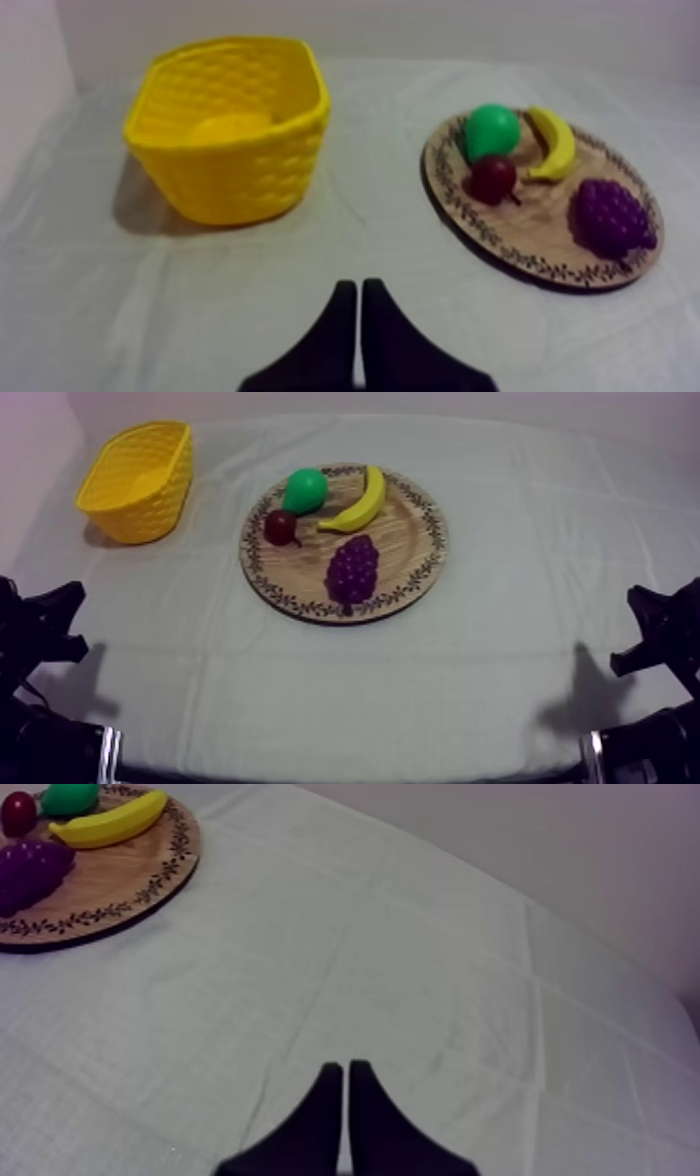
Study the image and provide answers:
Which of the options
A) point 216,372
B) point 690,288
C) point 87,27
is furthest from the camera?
point 87,27

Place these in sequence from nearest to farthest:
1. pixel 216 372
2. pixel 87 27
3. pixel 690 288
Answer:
pixel 216 372 < pixel 690 288 < pixel 87 27

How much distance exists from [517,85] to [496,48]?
11.2cm

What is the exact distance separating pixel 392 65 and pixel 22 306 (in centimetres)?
64.9

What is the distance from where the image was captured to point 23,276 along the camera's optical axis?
0.327 meters

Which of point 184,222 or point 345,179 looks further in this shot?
point 345,179

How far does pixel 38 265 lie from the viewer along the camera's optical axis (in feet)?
1.116

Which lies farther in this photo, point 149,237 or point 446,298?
point 149,237

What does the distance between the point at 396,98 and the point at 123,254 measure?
1.400ft

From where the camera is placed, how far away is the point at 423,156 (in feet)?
1.570

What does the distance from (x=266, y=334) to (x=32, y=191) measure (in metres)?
0.397

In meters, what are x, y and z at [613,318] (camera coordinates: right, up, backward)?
(0.245, -0.111, -0.304)

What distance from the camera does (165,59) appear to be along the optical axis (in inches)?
16.84

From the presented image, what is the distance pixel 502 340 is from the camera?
0.300m

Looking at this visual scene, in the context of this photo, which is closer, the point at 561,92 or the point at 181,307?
the point at 181,307

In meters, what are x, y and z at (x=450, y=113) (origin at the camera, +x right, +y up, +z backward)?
(0.144, 0.123, -0.557)

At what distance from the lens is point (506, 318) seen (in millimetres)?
316

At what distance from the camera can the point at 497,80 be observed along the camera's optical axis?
64.9 centimetres

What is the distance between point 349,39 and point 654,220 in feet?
1.812

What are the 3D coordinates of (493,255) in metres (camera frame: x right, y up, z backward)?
(0.137, -0.054, -0.366)

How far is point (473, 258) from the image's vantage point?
0.364 metres

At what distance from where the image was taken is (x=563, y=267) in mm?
347

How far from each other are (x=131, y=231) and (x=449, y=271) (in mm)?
325
